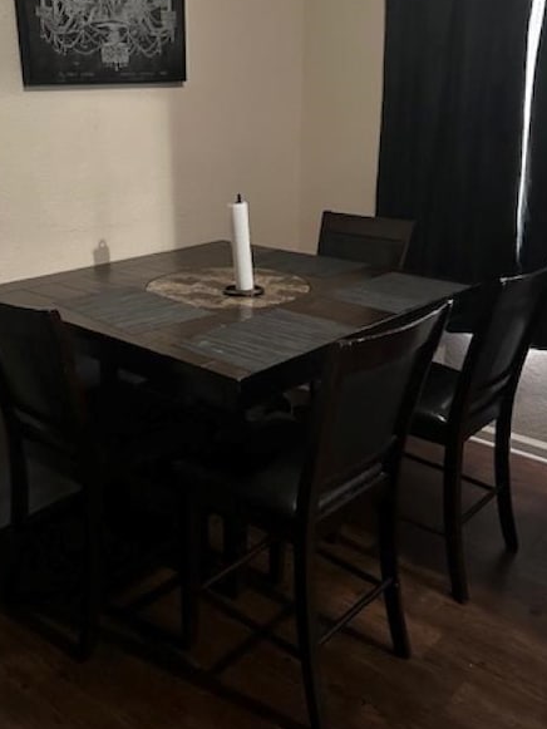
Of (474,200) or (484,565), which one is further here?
(474,200)

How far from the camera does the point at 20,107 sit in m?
2.22

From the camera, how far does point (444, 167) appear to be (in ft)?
9.38

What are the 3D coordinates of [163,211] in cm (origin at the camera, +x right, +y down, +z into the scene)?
(-41, -58, 277)

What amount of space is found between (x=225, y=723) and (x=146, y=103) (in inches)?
77.4

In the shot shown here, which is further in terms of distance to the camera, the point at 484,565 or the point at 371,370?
the point at 484,565

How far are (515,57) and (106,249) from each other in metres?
1.58

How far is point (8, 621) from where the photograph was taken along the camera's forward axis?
206 cm

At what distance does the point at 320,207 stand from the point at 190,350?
1.84m

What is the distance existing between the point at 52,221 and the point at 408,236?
121 cm

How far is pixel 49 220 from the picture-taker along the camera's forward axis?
7.84 ft

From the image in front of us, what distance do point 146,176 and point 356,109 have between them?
39.8 inches

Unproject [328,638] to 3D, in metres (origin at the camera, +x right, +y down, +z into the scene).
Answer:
(0.12, 0.61, 1.72)

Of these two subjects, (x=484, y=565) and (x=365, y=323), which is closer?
(x=365, y=323)

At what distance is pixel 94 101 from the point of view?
2.42 meters

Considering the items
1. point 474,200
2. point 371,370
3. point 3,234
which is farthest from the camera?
point 474,200

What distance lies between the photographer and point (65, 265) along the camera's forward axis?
2.48m

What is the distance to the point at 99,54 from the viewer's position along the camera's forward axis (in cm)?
236

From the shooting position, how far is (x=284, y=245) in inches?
135

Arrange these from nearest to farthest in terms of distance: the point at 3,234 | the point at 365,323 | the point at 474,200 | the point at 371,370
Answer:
the point at 371,370, the point at 365,323, the point at 3,234, the point at 474,200

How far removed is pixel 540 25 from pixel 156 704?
2.41m

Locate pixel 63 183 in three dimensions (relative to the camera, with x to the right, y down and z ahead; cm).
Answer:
(-69, -60, 240)

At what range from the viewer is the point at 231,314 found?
6.46ft
